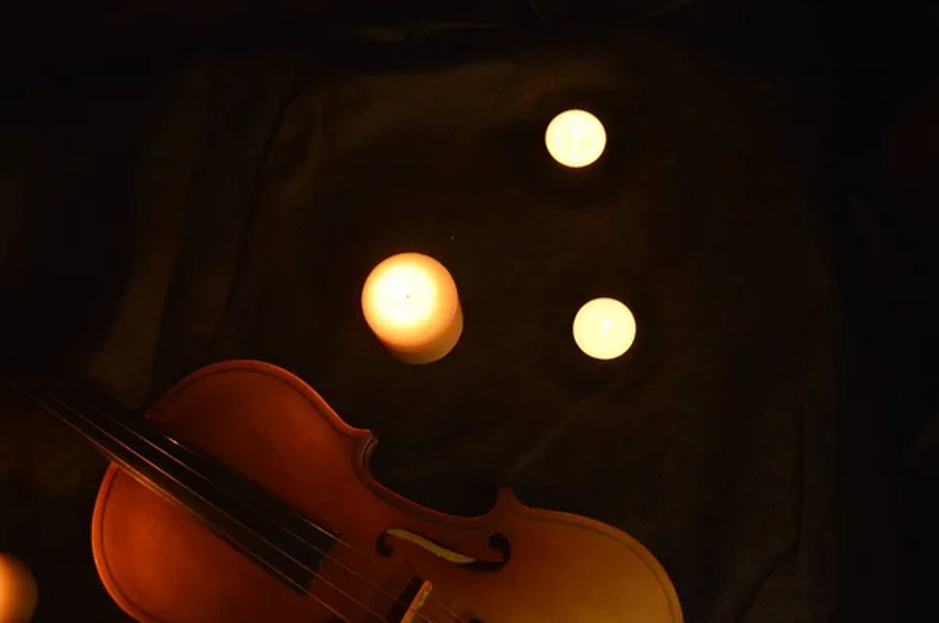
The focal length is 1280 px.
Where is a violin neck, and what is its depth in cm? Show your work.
Pixel: (191, 482)
Edge pixels: (10, 379), (320, 561)
Apparent size = sqrt((320 - 10)^2 + (561 - 379)^2) = 359 px
Actual size ≈ 19.8 cm
Distance = focal length * actual size / apparent size = 1280 * 19.8 / 359 = 70.6 cm
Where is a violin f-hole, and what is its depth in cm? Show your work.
Pixel: (448, 551)
Edge pixels: (376, 540), (510, 558)
Apparent size = sqrt((510 - 376)^2 + (558 - 540)^2) = 135 px
Actual size ≈ 7.2 cm
Distance = focal length * actual size / apparent size = 1280 * 7.2 / 135 = 68.3 cm
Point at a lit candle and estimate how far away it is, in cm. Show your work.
Pixel: (413, 307)
Edge pixels: (387, 260), (440, 357)
Apparent size = sqrt((440 - 387)^2 + (357 - 260)^2) = 111 px
Actual size ≈ 6.6 cm
Distance = focal length * actual size / apparent size = 1280 * 6.6 / 111 = 76.1 cm
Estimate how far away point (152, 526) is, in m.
0.726
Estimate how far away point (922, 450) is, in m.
0.776
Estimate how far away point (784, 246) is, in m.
0.817
